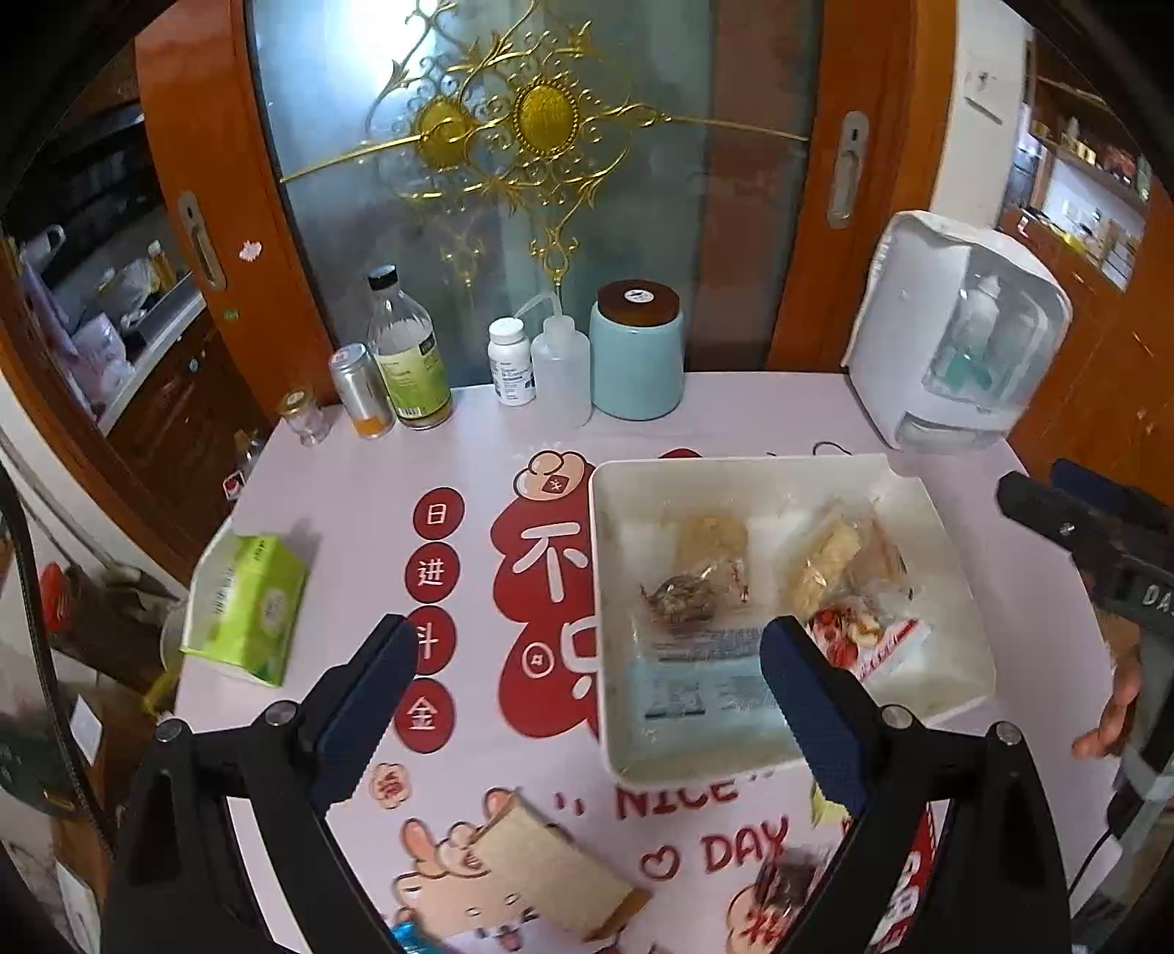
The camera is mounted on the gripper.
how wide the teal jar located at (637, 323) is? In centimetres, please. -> 9.8 centimetres.
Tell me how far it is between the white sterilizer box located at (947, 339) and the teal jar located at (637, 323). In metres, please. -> 0.346 metres.
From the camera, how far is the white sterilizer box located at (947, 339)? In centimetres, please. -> 34.5 centimetres.
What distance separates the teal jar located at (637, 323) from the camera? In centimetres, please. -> 42.1 centimetres.
